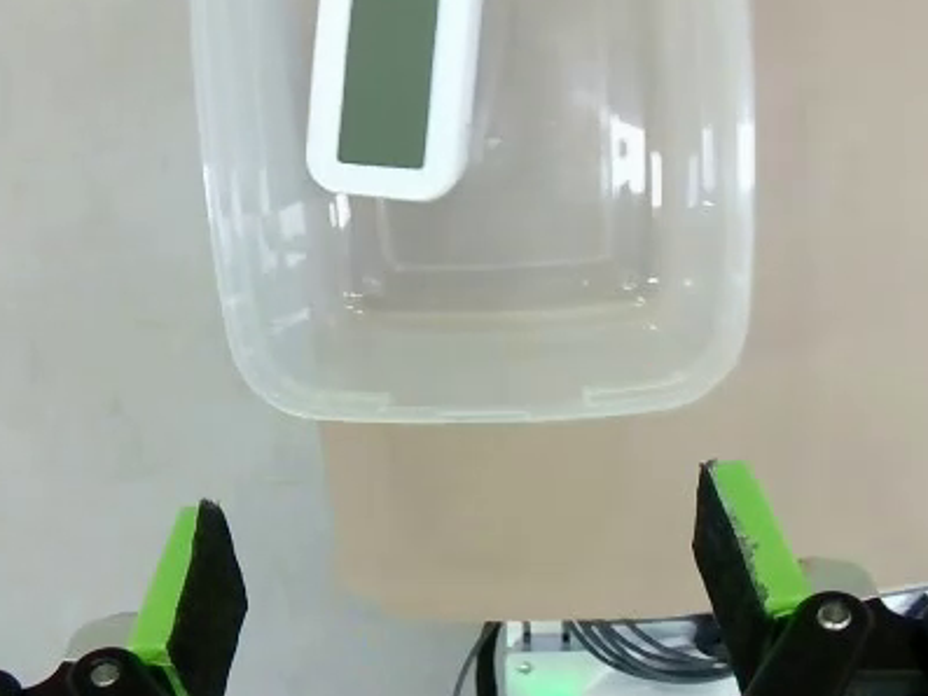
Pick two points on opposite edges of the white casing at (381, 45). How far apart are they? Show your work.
Physical size ≈ 7.3 cm
Opposite edges: (317, 40), (478, 53)
Size in pixels = √((478 − 317)² + (53 − 40)²) = 162 px
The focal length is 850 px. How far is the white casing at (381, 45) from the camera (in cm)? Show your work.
Distance = focal length × physical size ÷ size in pixels = 850 × 7.3 ÷ 162 = 38.3 cm
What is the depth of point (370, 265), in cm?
43.5
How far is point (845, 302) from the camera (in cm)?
39.4
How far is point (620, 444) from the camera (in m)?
0.425
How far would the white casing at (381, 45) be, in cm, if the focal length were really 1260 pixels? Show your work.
Distance = focal length × physical size ÷ size in pixels = 1260 × 7.3 ÷ 162 = 56.8 cm
